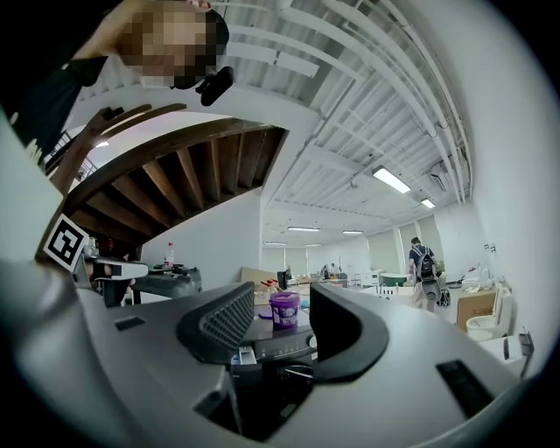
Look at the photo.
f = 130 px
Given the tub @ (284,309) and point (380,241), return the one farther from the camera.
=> Point (380,241) sits farther back.
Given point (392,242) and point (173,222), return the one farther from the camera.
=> Point (392,242) sits farther back.
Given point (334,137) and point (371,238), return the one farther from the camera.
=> Point (371,238) sits farther back.
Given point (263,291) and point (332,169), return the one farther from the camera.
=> Point (332,169) sits farther back.
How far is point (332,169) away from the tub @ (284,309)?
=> Around 2.09 m.
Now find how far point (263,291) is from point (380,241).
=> Approximately 5.38 m.
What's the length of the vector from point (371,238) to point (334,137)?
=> Roughly 5.13 m in a straight line.
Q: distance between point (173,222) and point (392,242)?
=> Around 6.37 m, point to point.
